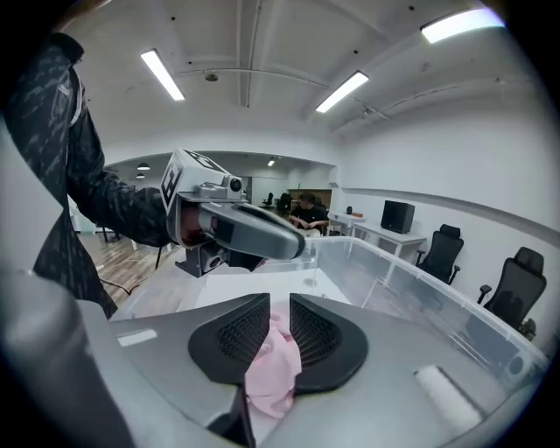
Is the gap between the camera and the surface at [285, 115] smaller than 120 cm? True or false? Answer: False.
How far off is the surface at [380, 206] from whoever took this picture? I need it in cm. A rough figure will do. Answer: 250 cm.
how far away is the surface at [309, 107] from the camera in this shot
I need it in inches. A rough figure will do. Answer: 99 in.
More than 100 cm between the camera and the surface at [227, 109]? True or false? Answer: True.
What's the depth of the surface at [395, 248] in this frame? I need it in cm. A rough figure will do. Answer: 215 cm.
